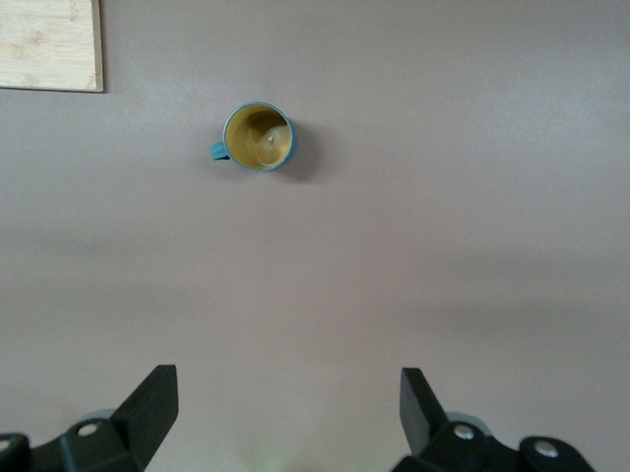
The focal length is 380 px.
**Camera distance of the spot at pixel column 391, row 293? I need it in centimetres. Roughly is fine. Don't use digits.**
fifty-seven centimetres

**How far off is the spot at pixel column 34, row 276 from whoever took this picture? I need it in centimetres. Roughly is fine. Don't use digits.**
sixty-one centimetres

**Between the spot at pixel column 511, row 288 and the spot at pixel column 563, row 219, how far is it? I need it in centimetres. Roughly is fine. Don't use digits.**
twelve centimetres

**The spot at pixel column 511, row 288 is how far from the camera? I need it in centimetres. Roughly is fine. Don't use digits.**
fifty-six centimetres

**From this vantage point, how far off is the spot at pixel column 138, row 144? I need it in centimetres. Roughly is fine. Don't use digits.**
fifty-six centimetres

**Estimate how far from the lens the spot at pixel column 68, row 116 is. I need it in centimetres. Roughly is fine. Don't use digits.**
fifty-six centimetres

